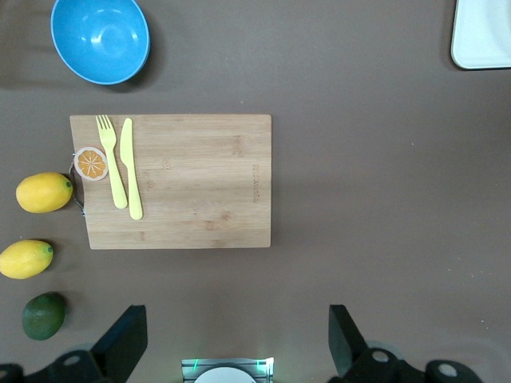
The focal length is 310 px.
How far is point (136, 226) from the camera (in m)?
0.55
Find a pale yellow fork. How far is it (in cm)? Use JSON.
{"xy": [107, 132], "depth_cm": 50.2}
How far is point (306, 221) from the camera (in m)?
0.57
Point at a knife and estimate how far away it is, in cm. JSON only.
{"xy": [126, 135], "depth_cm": 50.8}
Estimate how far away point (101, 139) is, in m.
0.51
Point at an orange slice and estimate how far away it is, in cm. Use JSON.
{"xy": [91, 167], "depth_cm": 51.8}
